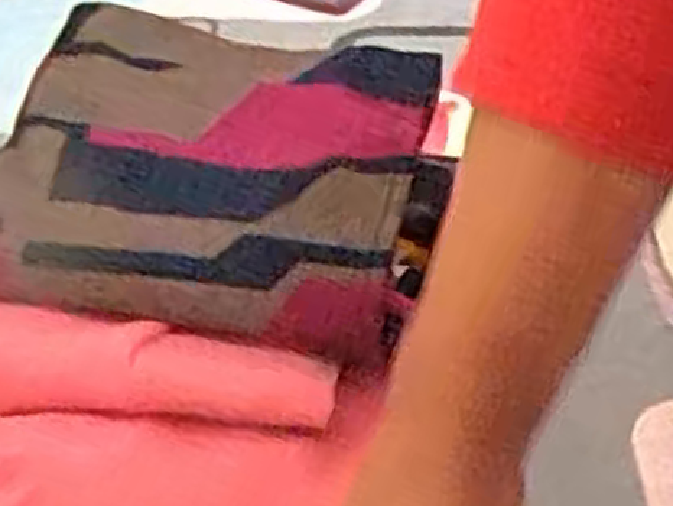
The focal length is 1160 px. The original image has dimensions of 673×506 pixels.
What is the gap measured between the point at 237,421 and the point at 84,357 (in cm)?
8.6

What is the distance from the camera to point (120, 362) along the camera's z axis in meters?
0.608

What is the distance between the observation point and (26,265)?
627mm

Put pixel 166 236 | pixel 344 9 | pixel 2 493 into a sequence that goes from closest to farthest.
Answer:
pixel 2 493
pixel 166 236
pixel 344 9

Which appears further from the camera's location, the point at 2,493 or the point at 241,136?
the point at 241,136

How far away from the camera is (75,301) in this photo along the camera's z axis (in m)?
0.617

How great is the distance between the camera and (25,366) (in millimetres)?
608

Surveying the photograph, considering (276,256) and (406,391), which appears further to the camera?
(276,256)

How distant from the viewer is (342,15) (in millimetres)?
1067

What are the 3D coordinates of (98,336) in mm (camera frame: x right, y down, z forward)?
(-123, 44, 610)

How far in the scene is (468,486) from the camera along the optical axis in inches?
14.13

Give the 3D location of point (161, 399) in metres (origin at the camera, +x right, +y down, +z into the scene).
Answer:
(-0.091, 0.077, 0.609)

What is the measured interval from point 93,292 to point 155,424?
0.079m

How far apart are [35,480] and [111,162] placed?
21.0 centimetres

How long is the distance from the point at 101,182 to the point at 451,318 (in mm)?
347

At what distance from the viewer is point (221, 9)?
3.580ft

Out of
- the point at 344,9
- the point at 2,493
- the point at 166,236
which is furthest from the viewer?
the point at 344,9

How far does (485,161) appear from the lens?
15.11 inches

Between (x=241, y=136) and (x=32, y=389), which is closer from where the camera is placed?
(x=32, y=389)

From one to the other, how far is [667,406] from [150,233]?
0.298m

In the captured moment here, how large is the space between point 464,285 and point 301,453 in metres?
0.238

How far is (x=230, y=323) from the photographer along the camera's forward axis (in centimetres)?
61.6

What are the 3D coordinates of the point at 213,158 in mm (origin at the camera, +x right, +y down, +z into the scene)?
(-72, -55, 683)
